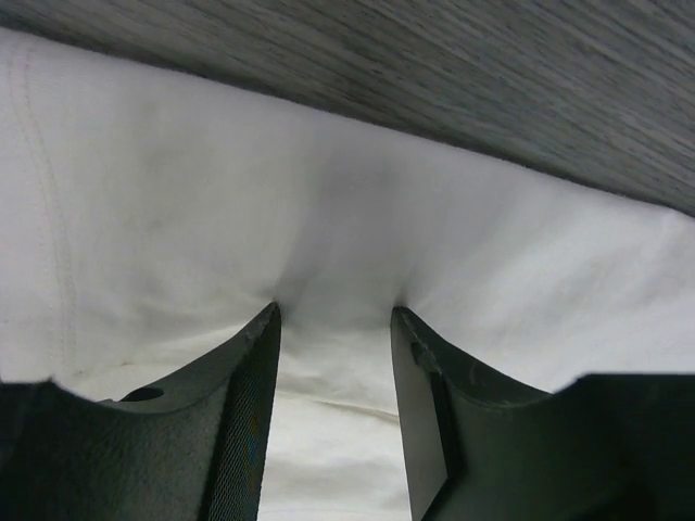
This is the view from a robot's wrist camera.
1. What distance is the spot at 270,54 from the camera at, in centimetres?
10.9
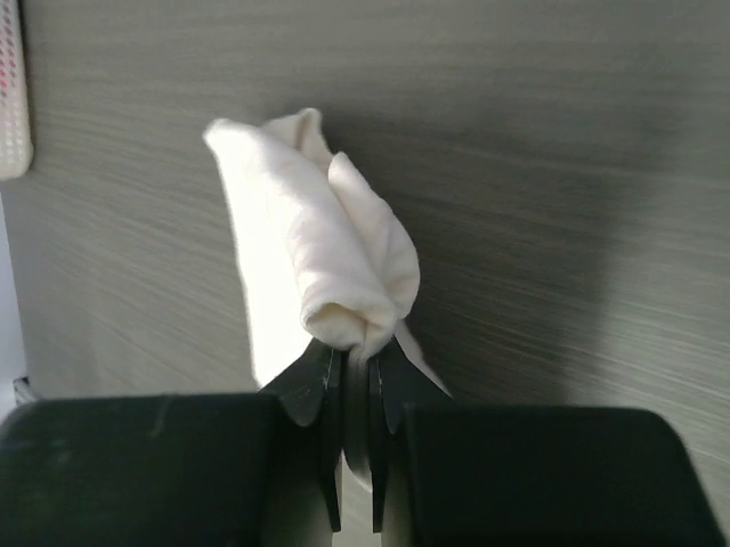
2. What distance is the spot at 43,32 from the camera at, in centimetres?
49.0
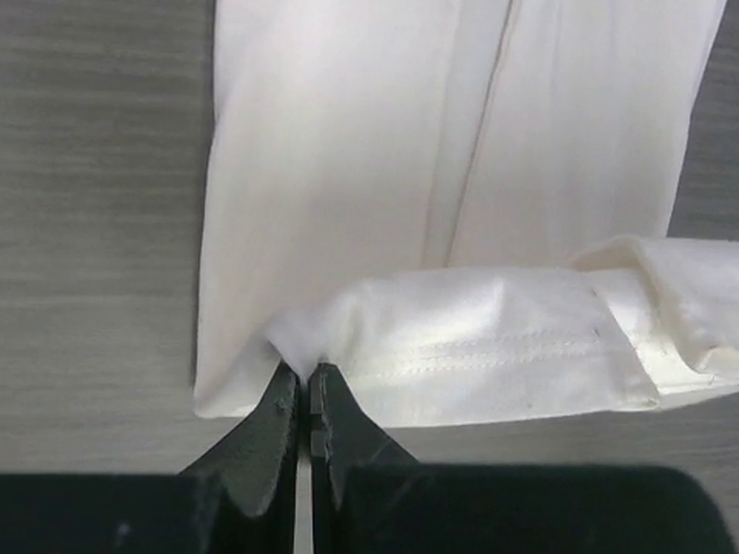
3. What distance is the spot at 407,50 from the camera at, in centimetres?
27.6
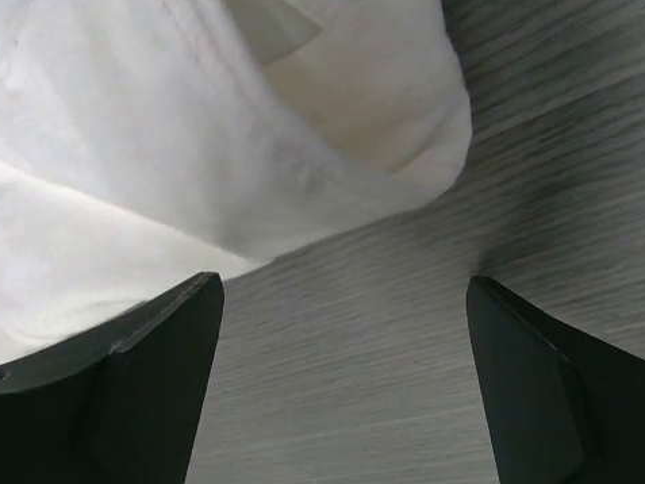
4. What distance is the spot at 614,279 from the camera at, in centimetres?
13.5
